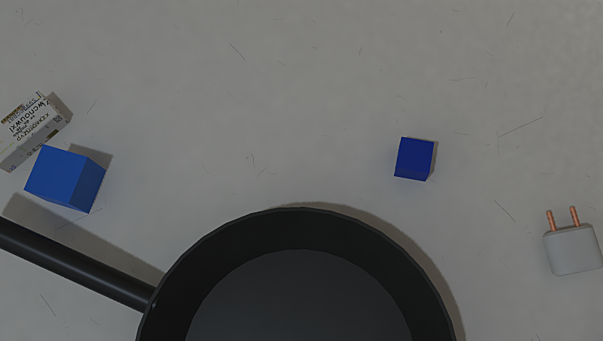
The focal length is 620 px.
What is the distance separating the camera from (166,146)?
549mm

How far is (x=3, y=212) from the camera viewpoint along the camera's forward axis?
1.781ft

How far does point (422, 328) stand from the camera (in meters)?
0.473

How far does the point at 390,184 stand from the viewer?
525 millimetres

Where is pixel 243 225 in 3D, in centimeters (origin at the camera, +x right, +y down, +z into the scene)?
(-4.5, 4.3, 48.3)

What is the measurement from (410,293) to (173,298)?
0.184m

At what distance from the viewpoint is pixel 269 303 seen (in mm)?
501

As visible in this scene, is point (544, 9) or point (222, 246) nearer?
point (222, 246)

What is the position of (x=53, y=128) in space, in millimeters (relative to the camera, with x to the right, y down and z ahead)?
(-221, -37, 551)

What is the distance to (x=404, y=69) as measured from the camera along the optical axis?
1.814 ft

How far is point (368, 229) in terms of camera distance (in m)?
0.471

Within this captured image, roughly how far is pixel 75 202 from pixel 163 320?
0.124 meters

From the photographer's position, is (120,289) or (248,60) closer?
(120,289)

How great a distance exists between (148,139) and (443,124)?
0.260 m

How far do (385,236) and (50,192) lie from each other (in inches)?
10.67

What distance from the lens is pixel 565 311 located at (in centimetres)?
48.7

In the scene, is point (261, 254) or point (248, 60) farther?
point (248, 60)
